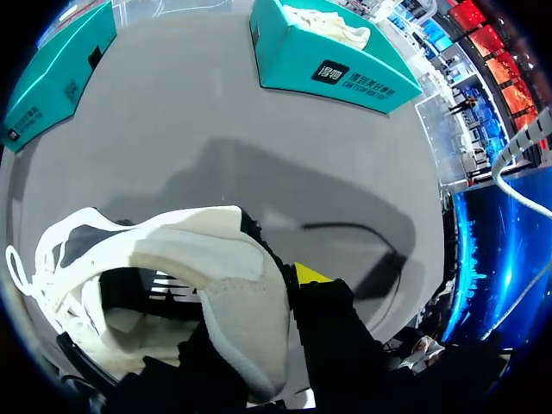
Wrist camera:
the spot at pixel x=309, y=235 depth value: 0.272 meters
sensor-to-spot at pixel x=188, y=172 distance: 0.226 meters
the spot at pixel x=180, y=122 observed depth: 0.231 meters
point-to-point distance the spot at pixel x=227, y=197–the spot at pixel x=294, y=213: 0.100 meters
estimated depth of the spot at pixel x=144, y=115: 0.209 meters
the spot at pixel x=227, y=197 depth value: 0.239 meters
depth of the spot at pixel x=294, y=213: 0.269 meters
